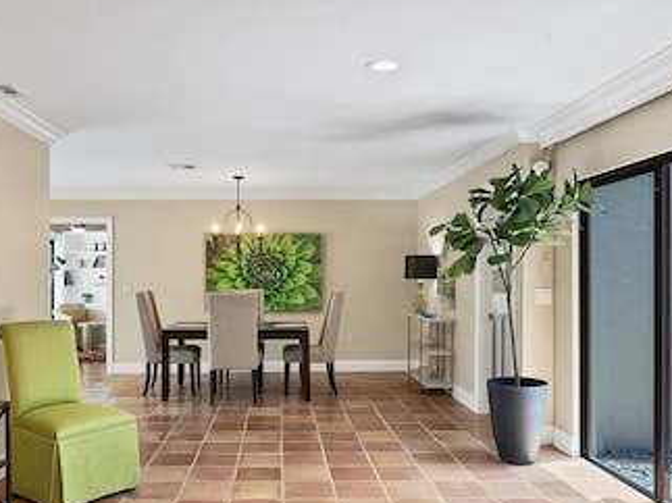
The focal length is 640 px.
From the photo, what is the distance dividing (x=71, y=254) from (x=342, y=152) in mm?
6567

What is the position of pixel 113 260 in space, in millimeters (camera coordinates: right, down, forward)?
(-2881, 125, 7961)

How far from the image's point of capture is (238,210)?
24.6ft

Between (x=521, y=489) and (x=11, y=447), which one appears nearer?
(x=11, y=447)

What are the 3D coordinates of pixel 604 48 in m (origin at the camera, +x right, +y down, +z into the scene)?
(1.27, -0.97, 3.21)

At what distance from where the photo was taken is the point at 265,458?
431 centimetres

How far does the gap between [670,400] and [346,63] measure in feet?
8.42

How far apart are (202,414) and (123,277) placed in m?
3.05

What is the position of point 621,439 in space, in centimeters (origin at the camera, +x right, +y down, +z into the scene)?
(186, 124, 430)

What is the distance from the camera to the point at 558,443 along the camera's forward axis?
4.71 m

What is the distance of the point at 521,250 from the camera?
480cm

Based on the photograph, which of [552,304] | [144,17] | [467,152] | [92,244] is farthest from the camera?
[92,244]

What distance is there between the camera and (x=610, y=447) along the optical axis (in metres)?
4.35

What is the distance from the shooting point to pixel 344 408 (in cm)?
602

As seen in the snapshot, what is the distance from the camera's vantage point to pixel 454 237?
14.3 feet

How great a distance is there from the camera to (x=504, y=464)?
427 centimetres

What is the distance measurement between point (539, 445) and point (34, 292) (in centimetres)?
371

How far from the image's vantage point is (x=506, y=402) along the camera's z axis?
4234mm

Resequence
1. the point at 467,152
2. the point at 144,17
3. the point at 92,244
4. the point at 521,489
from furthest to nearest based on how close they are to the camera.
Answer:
the point at 92,244
the point at 467,152
the point at 521,489
the point at 144,17

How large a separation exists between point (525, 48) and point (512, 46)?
2.9 inches

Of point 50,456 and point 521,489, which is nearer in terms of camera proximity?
point 50,456

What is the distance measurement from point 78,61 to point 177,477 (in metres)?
2.50

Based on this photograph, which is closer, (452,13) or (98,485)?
(452,13)
